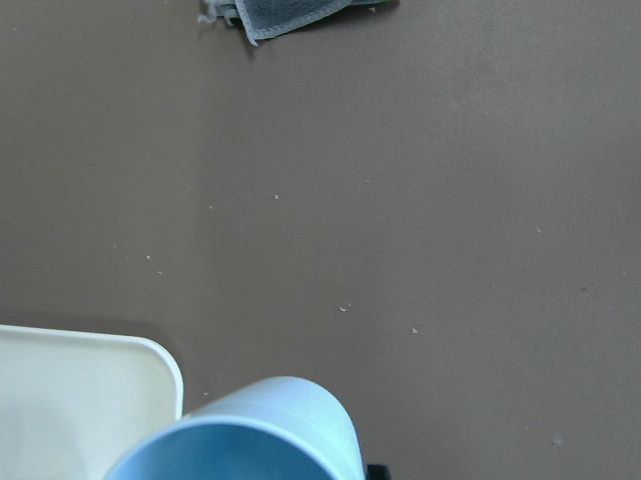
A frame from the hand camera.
point (195, 65) camera depth ... 31.2 cm
camera range to point (191, 25) ... 31.4 cm
spatial distance point (284, 100) to point (464, 99) ... 11.4 cm
point (437, 250)–point (197, 229) distance ... 15.6 cm
distance from camera to point (464, 99) ... 29.1 cm
line length point (191, 25) to point (195, 65) ... 2.8 cm
point (437, 250) distance from viewpoint ... 29.0 cm
